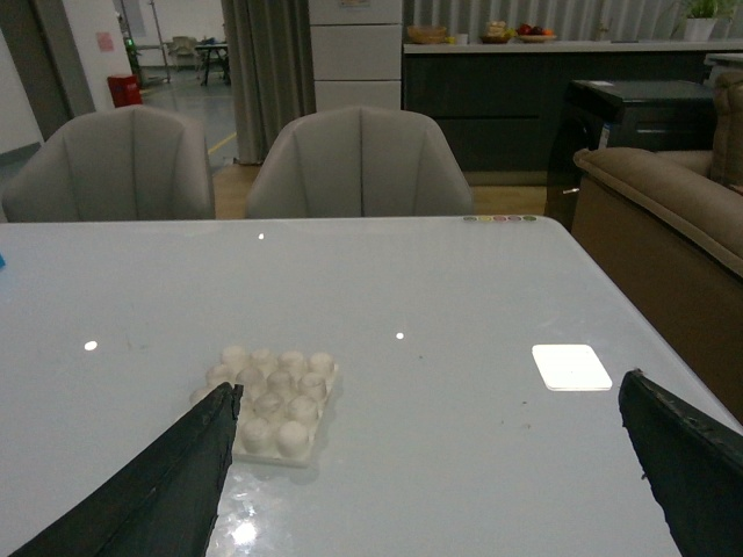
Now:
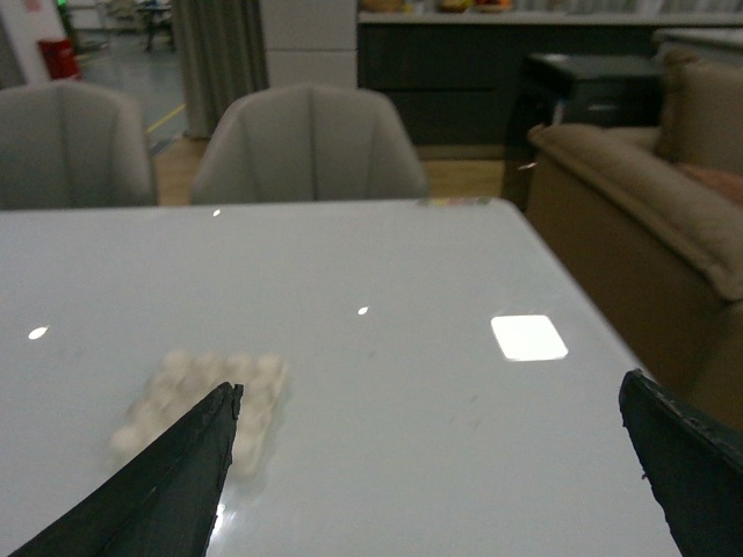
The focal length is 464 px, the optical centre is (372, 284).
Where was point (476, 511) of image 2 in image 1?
[528, 510]
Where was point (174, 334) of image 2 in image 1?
[231, 333]
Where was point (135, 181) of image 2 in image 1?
[195, 196]
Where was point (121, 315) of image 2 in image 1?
[182, 314]
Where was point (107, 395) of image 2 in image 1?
[170, 384]
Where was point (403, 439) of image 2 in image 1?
[453, 437]
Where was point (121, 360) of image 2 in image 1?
[182, 354]
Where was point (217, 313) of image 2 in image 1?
[271, 316]
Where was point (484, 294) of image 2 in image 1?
[532, 305]
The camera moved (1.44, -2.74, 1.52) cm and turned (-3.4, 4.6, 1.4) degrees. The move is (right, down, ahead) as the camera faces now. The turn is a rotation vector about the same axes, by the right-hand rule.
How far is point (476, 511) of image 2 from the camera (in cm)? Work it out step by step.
In image 1: (528, 510)
Lens distortion: small
With the camera's turn undone = (528, 510) rotated by (3.4, -4.6, -1.4) degrees = (489, 469)
Disparity in y = 469 - 511 = -42 px
Pixels from centre = 469 - 284 = 185 px
Depth = (focal length * move down - pixels from centre * move ahead) / disparity = (464 * (-2.74) - 185 * 1.52) / (-42) = (-1271.36 - 281.2) / (-42) = -1552.56 / (-42) = 37.0 cm
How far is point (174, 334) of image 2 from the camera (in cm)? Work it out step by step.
In image 1: (231, 333)
Lens distortion: small
With the camera's turn undone = (231, 333) rotated by (3.4, -4.6, -1.4) degrees = (191, 310)
Disparity in y = 310 - 334 = -24 px
Pixels from centre = 310 - 284 = 26 px
Depth = (focal length * move down - pixels from centre * move ahead) / disparity = (464 * (-2.74) - 26 * 1.52) / (-24) = (-1271.36 - 39.52) / (-24) = -1310.88 / (-24) = 54.6 cm
